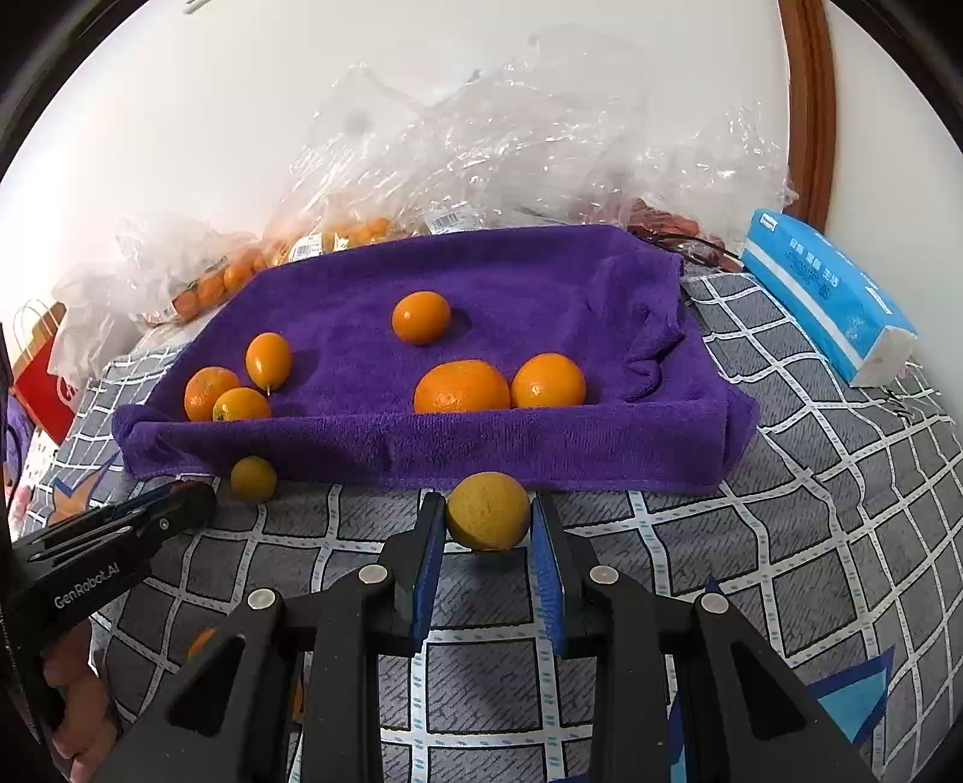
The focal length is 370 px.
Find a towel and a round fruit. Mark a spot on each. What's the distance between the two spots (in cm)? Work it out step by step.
Towel: pixel (542, 283), depth ≈ 26.4 cm
Round fruit: pixel (489, 511), depth ≈ 10.6 cm
Gap in the image plane ≈ 13.0 cm
Depth gap = 26.4 − 10.6 = 15.8 cm
Straight-line distance = √(gap in the image plane² + depth gap²) = √(13.0² + 15.8²) = 20.5 cm
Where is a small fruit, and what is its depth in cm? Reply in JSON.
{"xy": [253, 477], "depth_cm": 14.4}
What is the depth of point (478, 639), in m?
0.108
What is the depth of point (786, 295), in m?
0.203
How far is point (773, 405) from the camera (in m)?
0.162
